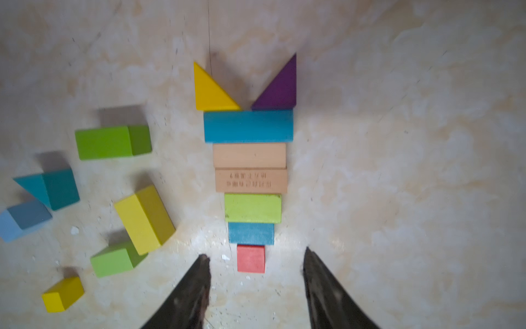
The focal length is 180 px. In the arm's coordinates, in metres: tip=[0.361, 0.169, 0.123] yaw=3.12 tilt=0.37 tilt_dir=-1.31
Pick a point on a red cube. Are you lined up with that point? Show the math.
Red cube: at (251, 254)
Where the gripper would land: (268, 201)
Gap right in the image ≈ -0.018 m
Gap up in the image ≈ -0.056 m
Image right, in the arm's axes = (cos(yaw), sin(yaw)) = (cos(3.12), sin(3.12)) = (-1.000, 0.022)
Image up, in the arm's axes = (-sin(yaw), cos(yaw)) = (-0.022, -1.000)
Move = gap right × image right + gap up × image up = -0.018 × (-1.000, 0.022) + (-0.056) × (-0.022, -1.000) = (0.019, 0.056) m
Target = tip + move = (0.361, 0.169) + (0.019, 0.056) = (0.380, 0.225) m
Length of the move = √(0.019² + 0.056²) = 0.059 m
Lined up (within 0.02 m)? 0.059 ≥ 0.02, so no
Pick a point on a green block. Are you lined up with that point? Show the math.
Green block: at (247, 208)
Where the gripper would land: (268, 201)
Gap right in the image ≈ -0.021 m
Gap up in the image ≈ -0.008 m
Image right, in the arm's axes = (cos(yaw), sin(yaw)) = (cos(3.12), sin(3.12)) = (-1.000, 0.022)
Image up, in the arm's axes = (-sin(yaw), cos(yaw)) = (-0.022, -1.000)
Move = gap right × image right + gap up × image up = -0.021 × (-1.000, 0.022) + (-0.008) × (-0.022, -1.000) = (0.021, 0.008) m
Target = tip + move = (0.361, 0.169) + (0.021, 0.008) = (0.382, 0.177) m
Length of the move = √(0.021² + 0.008²) = 0.022 m
Lined up (within 0.02 m)? 0.022 ≥ 0.02, so no
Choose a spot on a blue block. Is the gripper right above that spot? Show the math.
Blue block: at (238, 126)
Where the gripper would land: (268, 201)
Gap right in the image ≈ -0.030 m
Gap up in the image ≈ 0.071 m
Image right, in the arm's axes = (cos(yaw), sin(yaw)) = (cos(3.12), sin(3.12)) = (-1.000, 0.022)
Image up, in the arm's axes = (-sin(yaw), cos(yaw)) = (-0.022, -1.000)
Move = gap right × image right + gap up × image up = -0.030 × (-1.000, 0.022) + 0.071 × (-0.022, -1.000) = (0.028, -0.072) m
Target = tip + move = (0.361, 0.169) + (0.028, -0.072) = (0.389, 0.097) m
Length of the move = √(0.028² + (-0.072)²) = 0.077 m
Lined up (within 0.02 m)? 0.077 ≥ 0.02, so no
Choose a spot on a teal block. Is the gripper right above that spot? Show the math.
Teal block: at (52, 186)
Where the gripper would land: (268, 201)
Gap right in the image ≈ -0.241 m
Gap up in the image ≈ 0.009 m
Image right, in the arm's axes = (cos(yaw), sin(yaw)) = (cos(3.12), sin(3.12)) = (-1.000, 0.022)
Image up, in the arm's axes = (-sin(yaw), cos(yaw)) = (-0.022, -1.000)
Move = gap right × image right + gap up × image up = -0.241 × (-1.000, 0.022) + 0.009 × (-0.022, -1.000) = (0.241, -0.014) m
Target = tip + move = (0.361, 0.169) + (0.241, -0.014) = (0.602, 0.155) m
Length of the move = √(0.241² + (-0.014)²) = 0.241 m
Lined up (within 0.02 m)? 0.241 ≥ 0.02, so no
